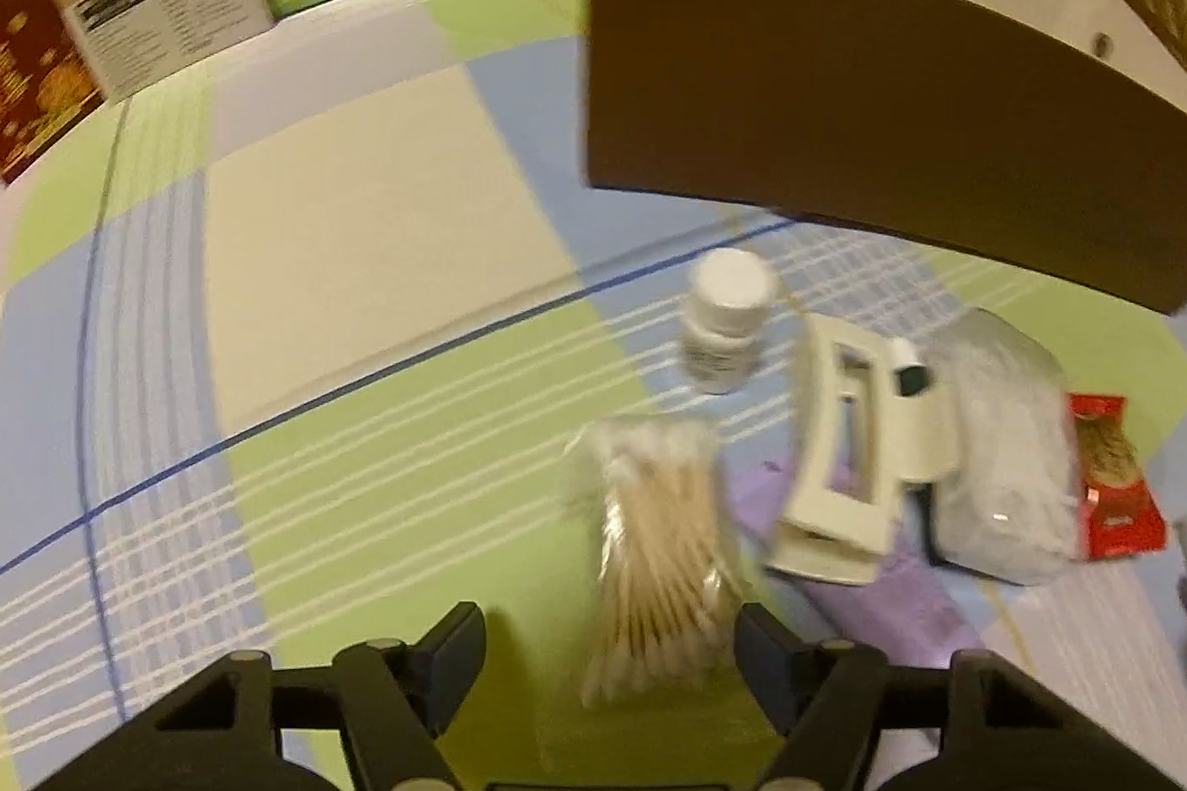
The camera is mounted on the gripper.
Not the length, the width: how wide is the white bottle at <731, 294>? Report lengths in meters.
Answer: It measures about 0.023 m.
Distance of the red snack packet at <1120, 518> relative to the white bottle at <731, 294>? Report lengths in meters.
Answer: Estimated: 0.165 m.
